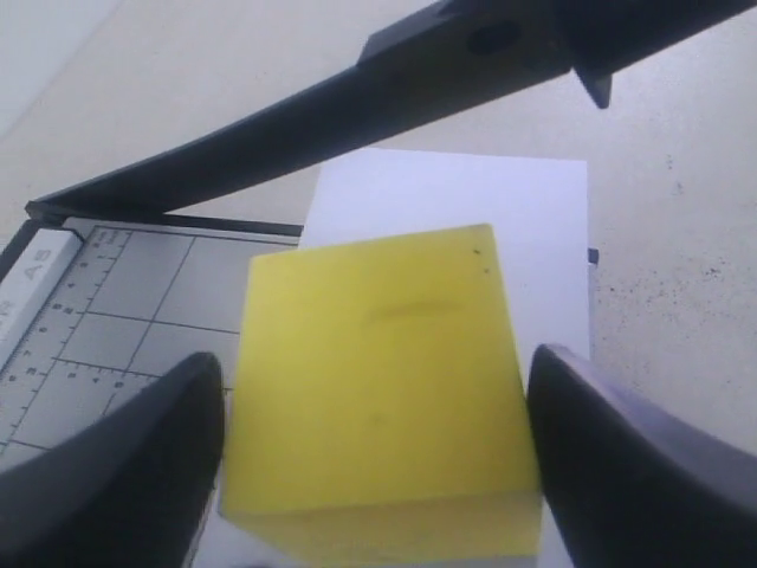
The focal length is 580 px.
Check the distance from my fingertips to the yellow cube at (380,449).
1.1 centimeters
